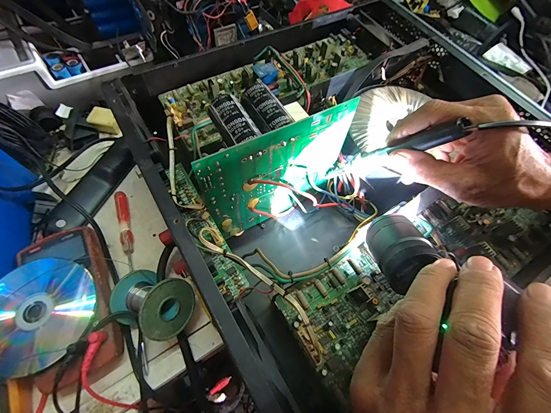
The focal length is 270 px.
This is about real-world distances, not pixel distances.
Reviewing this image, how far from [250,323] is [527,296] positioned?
17.7cm

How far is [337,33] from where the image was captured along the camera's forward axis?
0.450 m

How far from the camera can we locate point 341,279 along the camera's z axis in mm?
269

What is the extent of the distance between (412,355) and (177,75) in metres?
0.392

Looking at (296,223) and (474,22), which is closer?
(296,223)

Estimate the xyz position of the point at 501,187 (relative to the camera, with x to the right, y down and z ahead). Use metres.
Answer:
(0.187, -0.016, 0.225)

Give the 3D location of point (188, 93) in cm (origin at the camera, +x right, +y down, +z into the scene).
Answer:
(-11.9, -15.5, 37.2)

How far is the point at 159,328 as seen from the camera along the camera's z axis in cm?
27.1

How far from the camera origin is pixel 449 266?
167 millimetres

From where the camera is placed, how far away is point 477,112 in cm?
20.9

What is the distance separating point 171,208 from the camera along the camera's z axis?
259 mm

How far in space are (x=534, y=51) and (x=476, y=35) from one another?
10.9cm

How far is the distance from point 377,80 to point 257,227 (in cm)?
28.4

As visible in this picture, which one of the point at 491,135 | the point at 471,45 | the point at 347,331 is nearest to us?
the point at 491,135

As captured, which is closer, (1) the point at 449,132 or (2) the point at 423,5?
(1) the point at 449,132

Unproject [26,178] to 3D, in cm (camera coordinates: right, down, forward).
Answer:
(-35.7, -4.0, 39.1)

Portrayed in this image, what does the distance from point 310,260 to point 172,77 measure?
1.010 feet

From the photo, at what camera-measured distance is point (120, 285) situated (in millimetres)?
304

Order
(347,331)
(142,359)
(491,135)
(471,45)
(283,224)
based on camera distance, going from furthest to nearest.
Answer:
(471,45) > (283,224) > (142,359) > (347,331) > (491,135)

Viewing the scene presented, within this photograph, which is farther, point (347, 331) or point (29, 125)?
point (29, 125)

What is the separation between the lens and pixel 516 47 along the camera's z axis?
1.756ft

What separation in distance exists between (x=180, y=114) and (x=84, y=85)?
0.225 meters

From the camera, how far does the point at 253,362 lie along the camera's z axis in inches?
8.03
